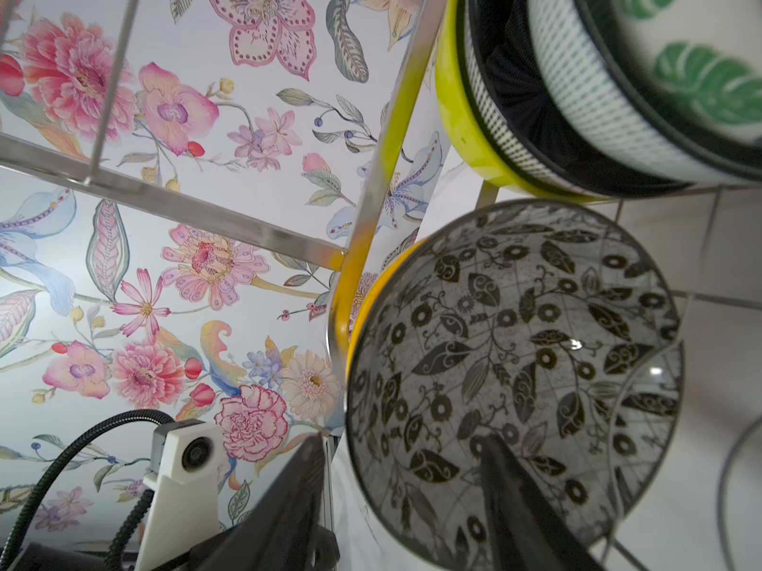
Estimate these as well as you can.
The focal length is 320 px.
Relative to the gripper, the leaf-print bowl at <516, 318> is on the right.
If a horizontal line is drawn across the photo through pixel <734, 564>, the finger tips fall above it.
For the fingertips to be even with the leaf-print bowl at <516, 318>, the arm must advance 61 millimeters.
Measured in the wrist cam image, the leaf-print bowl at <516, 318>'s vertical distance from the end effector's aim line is 3 millimeters up.
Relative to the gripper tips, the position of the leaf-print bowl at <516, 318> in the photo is higher.
